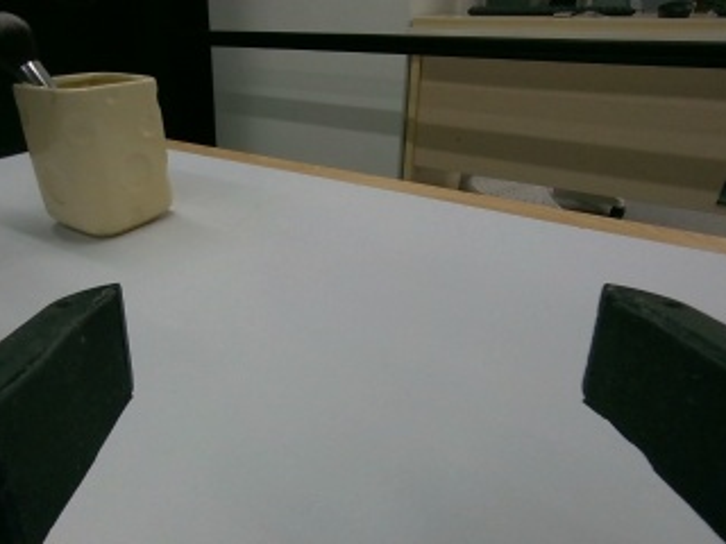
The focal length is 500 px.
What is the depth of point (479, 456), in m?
0.192
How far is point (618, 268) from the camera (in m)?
0.327
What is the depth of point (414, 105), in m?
1.475
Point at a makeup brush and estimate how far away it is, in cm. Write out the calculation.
Position in the image: (7, 41)
Endpoints: (1, 65), (33, 33)
Apparent size = √((33 − 1)² + (65 − 33)²) = 45 px
Actual size ≈ 3.2 cm
Distance = focal length × actual size ÷ apparent size = 500 × 3.2 ÷ 45 = 35.6 cm
